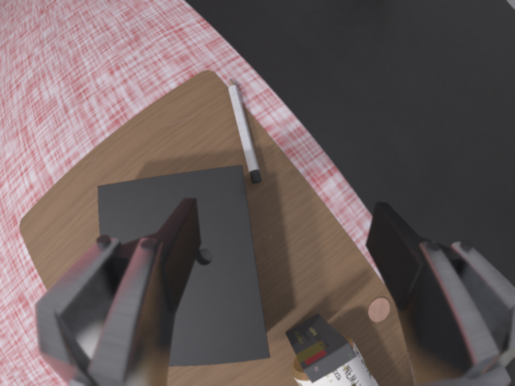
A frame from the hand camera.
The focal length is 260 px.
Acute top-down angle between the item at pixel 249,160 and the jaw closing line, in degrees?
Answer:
74°
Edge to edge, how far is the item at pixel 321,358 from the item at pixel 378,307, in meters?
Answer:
0.042 m
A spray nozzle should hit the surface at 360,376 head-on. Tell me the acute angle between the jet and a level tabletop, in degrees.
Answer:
55°
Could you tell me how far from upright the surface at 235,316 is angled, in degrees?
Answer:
90°
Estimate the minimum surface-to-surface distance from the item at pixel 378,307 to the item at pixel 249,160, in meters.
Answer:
0.145 m
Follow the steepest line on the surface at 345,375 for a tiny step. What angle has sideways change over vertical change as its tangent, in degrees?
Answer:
77°
